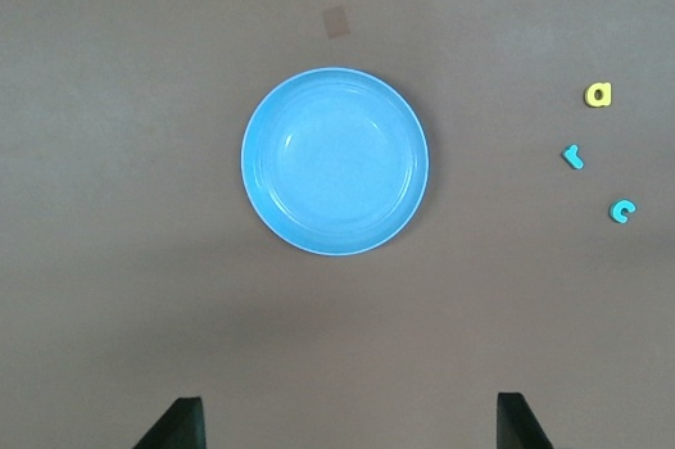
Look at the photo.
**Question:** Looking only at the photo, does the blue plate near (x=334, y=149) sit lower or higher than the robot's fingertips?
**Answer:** Higher.

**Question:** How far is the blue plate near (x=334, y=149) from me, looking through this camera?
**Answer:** Approximately 21.3 inches.

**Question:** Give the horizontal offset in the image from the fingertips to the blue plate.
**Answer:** Left 1.8 inches.

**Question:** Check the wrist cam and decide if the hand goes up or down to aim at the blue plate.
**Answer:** Up.

